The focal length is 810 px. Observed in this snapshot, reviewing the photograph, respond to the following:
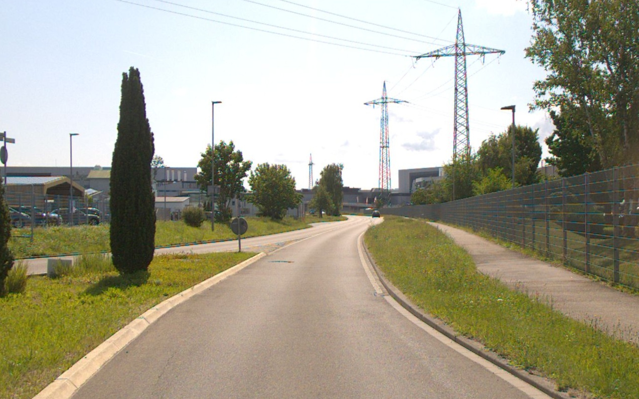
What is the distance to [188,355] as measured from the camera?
8.91 metres

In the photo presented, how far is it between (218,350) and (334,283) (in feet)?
27.7

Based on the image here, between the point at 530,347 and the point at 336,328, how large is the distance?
3.38 m

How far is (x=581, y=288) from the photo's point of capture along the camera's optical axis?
14.4m

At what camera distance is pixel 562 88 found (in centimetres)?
2593

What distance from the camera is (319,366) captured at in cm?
818

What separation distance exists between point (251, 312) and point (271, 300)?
1.69 meters

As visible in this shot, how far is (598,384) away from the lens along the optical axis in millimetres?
6574

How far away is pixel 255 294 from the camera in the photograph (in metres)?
15.3

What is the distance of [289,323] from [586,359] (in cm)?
497

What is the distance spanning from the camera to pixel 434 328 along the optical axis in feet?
35.3

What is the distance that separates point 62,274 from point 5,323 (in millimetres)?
7829

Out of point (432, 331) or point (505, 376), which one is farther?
point (432, 331)

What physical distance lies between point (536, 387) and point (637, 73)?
17958 millimetres

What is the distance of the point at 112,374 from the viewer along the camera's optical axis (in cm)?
782

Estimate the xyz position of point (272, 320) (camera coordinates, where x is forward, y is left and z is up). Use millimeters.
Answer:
(11764, 684, -1671)

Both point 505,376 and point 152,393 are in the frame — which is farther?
point 505,376

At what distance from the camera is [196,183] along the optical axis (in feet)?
216

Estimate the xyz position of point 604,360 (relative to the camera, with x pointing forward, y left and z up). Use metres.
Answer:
(6.93, -2.48, -1.34)

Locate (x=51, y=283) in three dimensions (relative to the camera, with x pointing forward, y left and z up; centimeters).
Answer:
(1693, 552, -167)

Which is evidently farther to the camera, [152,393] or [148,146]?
[148,146]

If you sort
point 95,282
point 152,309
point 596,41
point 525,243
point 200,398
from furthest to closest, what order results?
1. point 525,243
2. point 596,41
3. point 95,282
4. point 152,309
5. point 200,398

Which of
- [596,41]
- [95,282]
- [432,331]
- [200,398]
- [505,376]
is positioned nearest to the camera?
[200,398]
